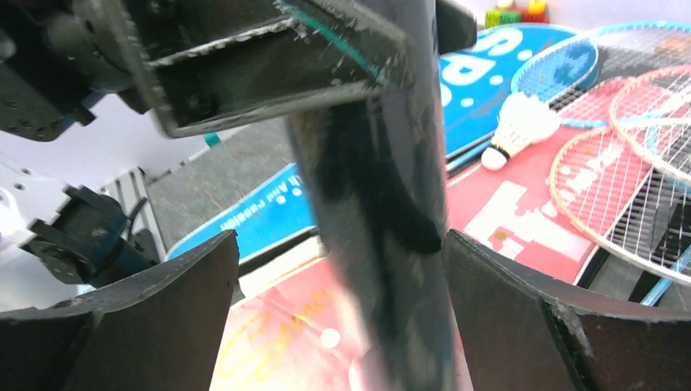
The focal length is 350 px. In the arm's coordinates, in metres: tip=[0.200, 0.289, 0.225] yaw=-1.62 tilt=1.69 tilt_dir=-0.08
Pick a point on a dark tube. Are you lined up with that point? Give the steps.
Dark tube: at (367, 142)
Spot straight below the gripper: (340, 236)
Gap right in the image ≈ 0.022 m
Gap up in the image ≈ 0.000 m
Image right, in the arm's axes = (cos(yaw), sin(yaw)) = (cos(-1.62), sin(-1.62)) = (-0.049, -0.999)
Image up, in the arm's axes = (-sin(yaw), cos(yaw)) = (0.999, -0.049)
Move = gap right · image right + gap up · image up = 0.022 · (-0.049, -0.999) + 0.000 · (0.999, -0.049) = (-0.001, -0.022) m
Goal = tip + move = (0.200, 0.289) + (-0.001, -0.022) = (0.199, 0.267) m
Length of the move = √((-0.001)² + (-0.022)²) = 0.022 m
Lined up (within 0.02 m)? 0.022 ≥ 0.02, so no
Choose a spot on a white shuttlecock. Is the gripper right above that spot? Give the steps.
White shuttlecock: at (529, 121)
Spot straight below the gripper: (340, 236)
Gap right in the image ≈ 0.171 m
Gap up in the image ≈ 0.234 m
Image right, in the arm's axes = (cos(yaw), sin(yaw)) = (cos(-1.62), sin(-1.62)) = (-0.049, -0.999)
Image up, in the arm's axes = (-sin(yaw), cos(yaw)) = (0.999, -0.049)
Move = gap right · image right + gap up · image up = 0.171 · (-0.049, -0.999) + 0.234 · (0.999, -0.049) = (0.225, -0.182) m
Goal = tip + move = (0.200, 0.289) + (0.225, -0.182) = (0.425, 0.107) m
Length of the move = √(0.225² + (-0.182)²) = 0.289 m
Lined up (within 0.02 m)? 0.289 ≥ 0.02, so no
